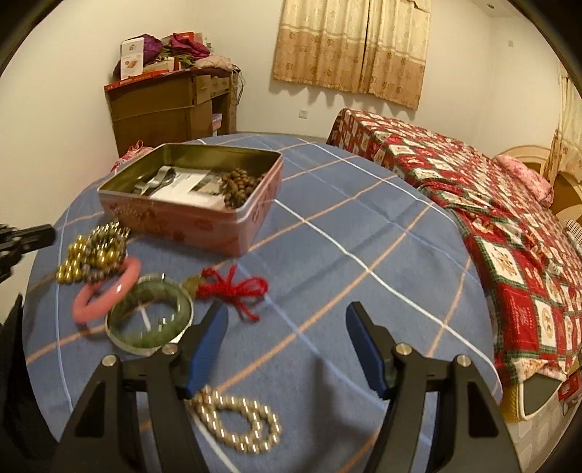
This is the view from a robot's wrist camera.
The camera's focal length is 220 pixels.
1. What's the range from the camera to the spot at pixel (x=238, y=176), in inches?
It's 10 inches away.
2. How far off is the spot at pixel (x=321, y=114) from whoever took this picture, in inches?
Roughly 78 inches from the viewpoint.
3. Estimate depth: the spot at pixel (x=247, y=354). (Unit: inches)
It's roughly 5 inches from the lens.
4. Guess how far the spot at pixel (x=376, y=170) is from the lens. (Unit: inches)
I'd say 14 inches.
5. how far between the spot at pixel (x=247, y=354) and the spot at pixel (x=396, y=304)
(Unit: inches)
Roughly 5 inches.
